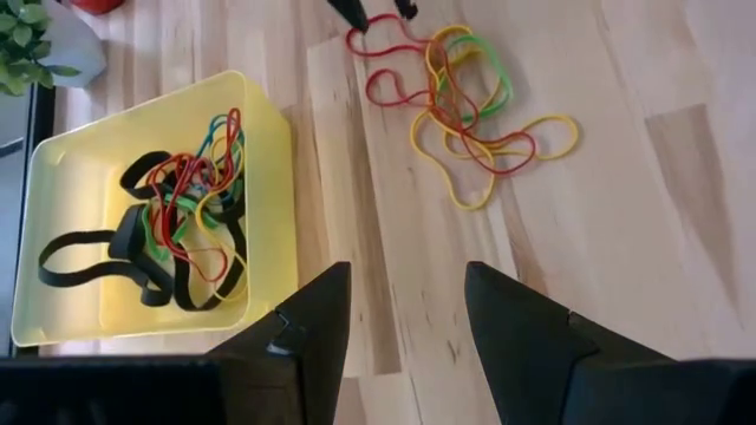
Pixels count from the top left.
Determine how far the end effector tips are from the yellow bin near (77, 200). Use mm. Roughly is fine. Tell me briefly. Close to 426 mm.
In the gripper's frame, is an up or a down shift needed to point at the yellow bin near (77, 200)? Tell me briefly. The gripper should go down.
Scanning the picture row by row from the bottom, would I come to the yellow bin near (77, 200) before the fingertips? No.
